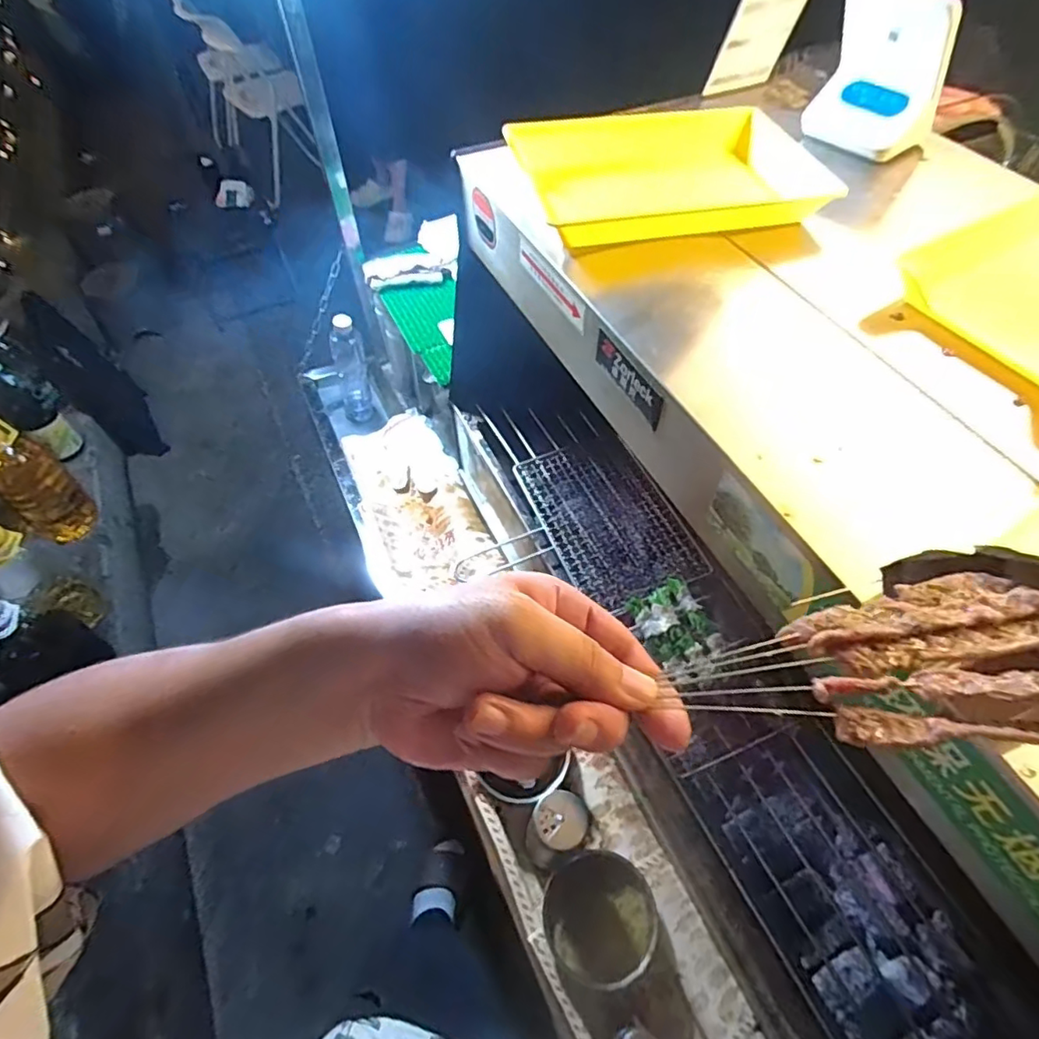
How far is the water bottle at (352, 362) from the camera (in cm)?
115.1
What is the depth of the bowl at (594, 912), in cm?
71.3
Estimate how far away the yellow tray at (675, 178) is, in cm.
61.4
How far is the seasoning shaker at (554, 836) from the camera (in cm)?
70.4
